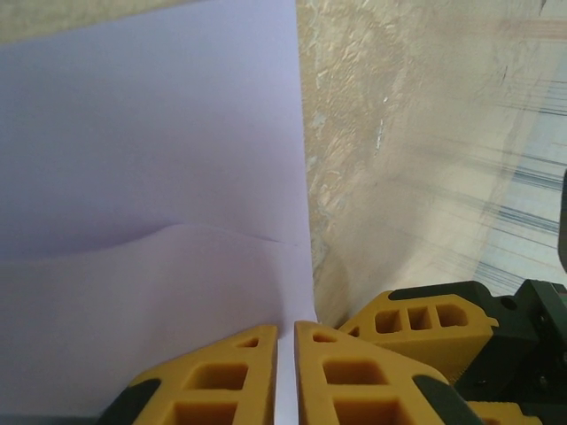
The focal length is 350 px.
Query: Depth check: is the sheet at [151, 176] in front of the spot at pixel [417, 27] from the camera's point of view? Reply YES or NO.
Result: YES
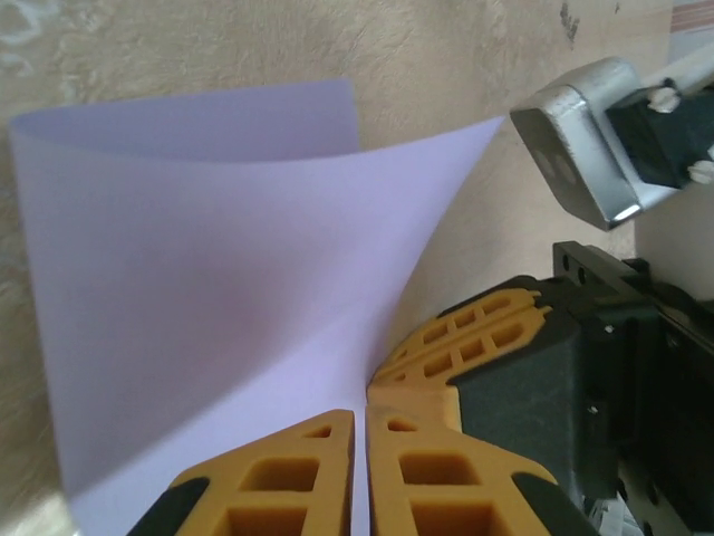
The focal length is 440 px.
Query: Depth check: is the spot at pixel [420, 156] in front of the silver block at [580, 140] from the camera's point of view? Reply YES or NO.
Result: NO
